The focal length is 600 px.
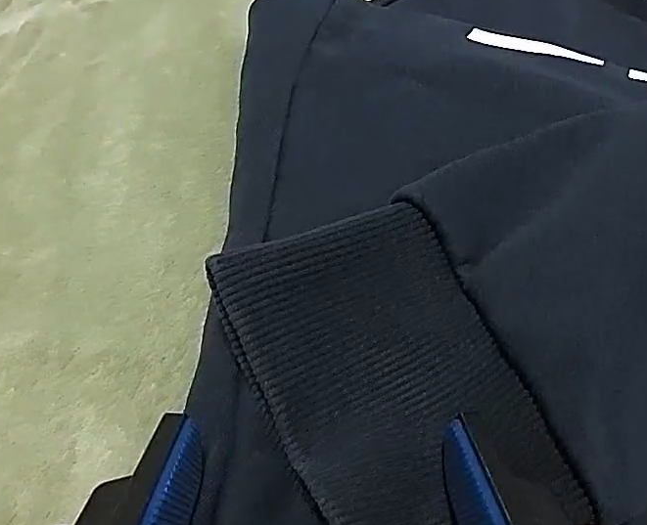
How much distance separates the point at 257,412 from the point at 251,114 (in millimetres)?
114

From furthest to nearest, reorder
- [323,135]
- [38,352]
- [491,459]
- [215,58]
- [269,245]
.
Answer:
[215,58], [323,135], [38,352], [269,245], [491,459]

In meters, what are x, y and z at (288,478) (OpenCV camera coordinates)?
(-0.007, 0.044, 0.117)

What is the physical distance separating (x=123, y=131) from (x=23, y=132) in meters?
0.059

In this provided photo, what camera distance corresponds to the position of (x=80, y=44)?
31.4cm

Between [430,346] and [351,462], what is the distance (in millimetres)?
33

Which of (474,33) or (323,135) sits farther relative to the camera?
(474,33)

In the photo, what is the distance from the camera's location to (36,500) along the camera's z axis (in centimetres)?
13.6

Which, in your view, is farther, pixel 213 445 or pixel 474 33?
pixel 474 33

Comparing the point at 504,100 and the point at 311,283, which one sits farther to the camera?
the point at 504,100

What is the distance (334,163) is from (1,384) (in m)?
0.123

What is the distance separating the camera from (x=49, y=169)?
232 mm

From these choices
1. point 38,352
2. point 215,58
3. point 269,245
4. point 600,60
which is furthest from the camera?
point 215,58

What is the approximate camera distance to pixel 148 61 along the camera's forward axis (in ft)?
0.937

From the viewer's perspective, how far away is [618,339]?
0.127 metres

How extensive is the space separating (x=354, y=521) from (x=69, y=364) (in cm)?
10.2

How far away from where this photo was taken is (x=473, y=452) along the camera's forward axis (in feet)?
0.336

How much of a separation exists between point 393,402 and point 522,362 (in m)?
0.030

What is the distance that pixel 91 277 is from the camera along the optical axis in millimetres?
188

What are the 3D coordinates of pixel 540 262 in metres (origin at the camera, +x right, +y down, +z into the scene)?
(0.052, 0.000, 0.139)

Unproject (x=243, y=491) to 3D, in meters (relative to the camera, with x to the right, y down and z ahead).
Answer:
(-0.016, 0.047, 0.116)

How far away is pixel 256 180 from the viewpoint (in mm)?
182

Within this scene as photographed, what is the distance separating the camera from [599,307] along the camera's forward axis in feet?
0.429
